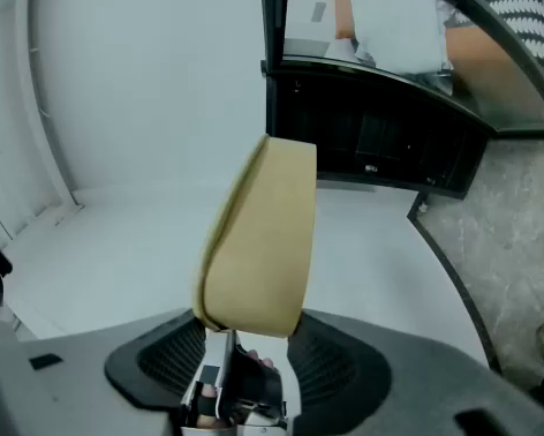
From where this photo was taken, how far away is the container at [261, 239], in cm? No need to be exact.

10 cm

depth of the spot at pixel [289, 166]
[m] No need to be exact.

0.11 m

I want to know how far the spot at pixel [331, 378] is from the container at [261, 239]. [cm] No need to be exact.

8 cm

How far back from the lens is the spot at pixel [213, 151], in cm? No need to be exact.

94 cm

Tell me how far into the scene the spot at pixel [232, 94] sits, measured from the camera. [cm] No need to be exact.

77 cm

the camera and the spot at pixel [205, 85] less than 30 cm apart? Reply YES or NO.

NO

